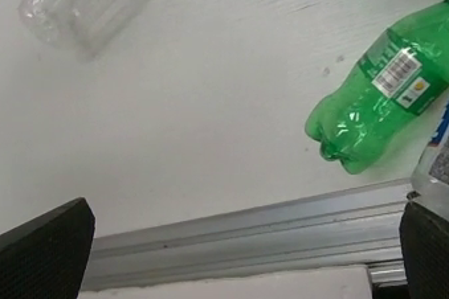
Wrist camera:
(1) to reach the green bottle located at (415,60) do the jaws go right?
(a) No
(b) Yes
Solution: b
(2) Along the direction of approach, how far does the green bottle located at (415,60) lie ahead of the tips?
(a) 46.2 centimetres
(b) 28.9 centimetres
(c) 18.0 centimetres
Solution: c
